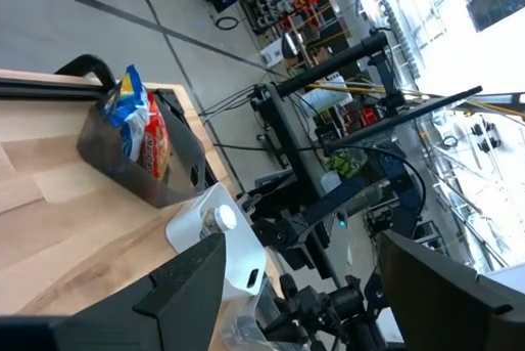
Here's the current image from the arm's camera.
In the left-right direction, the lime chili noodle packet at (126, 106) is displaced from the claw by 21.5 cm left.
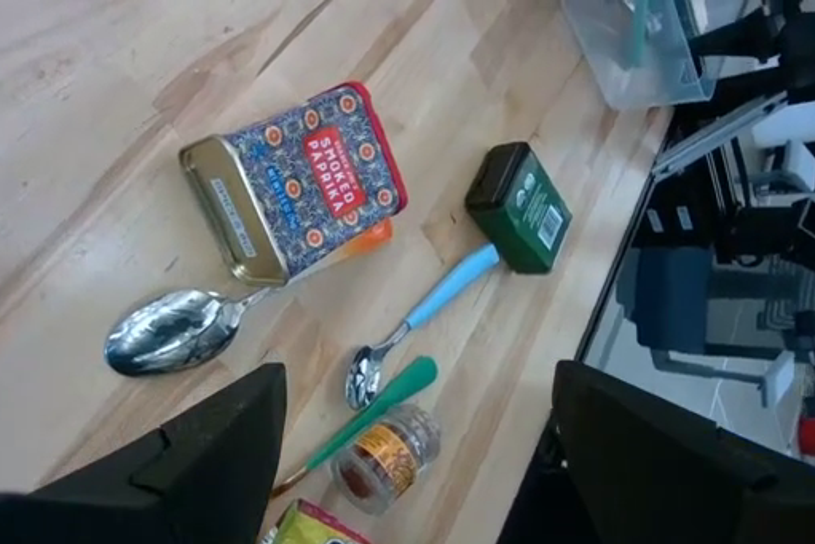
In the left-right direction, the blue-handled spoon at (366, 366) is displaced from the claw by 1.7 cm left.
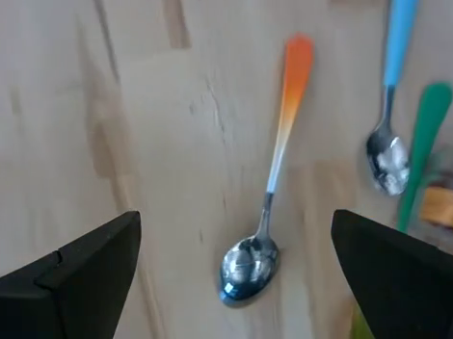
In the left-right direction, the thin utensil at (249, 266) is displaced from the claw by 1.3 cm right.
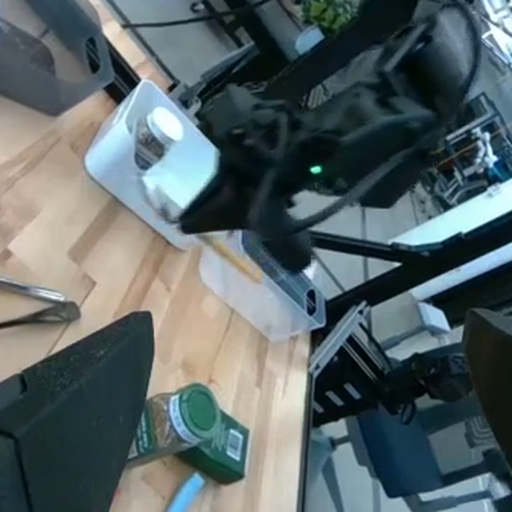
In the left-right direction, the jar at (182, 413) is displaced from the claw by 7.5 cm left.
